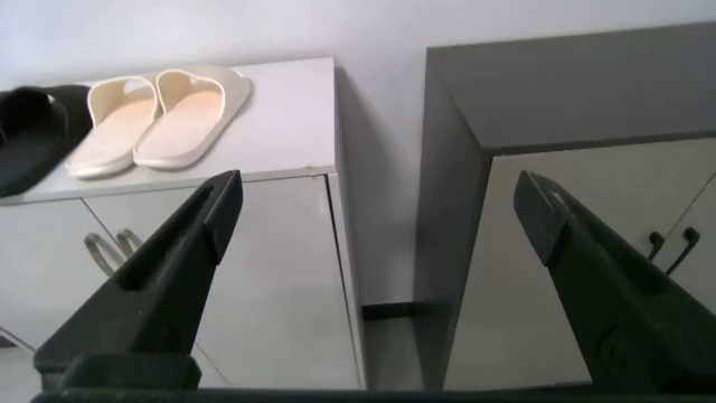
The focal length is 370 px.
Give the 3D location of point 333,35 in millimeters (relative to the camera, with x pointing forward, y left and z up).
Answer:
(579, 33, 259)

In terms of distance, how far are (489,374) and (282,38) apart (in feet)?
2.637

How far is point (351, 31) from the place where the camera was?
577 mm

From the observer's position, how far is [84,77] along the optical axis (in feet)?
1.930

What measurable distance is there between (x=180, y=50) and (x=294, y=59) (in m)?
0.178

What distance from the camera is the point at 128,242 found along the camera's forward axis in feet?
1.451

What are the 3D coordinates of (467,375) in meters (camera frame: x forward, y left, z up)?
(0.797, -0.247, -0.388)

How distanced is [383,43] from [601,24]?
0.369 m

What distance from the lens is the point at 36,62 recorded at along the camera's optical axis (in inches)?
22.42

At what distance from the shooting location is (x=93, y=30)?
0.549 m

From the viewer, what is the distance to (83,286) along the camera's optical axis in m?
0.499

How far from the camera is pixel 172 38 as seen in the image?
56.2 centimetres

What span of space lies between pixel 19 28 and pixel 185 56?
23.1cm

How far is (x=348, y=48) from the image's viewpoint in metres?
0.593

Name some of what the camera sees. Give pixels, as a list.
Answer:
- cream slippers [157,103]
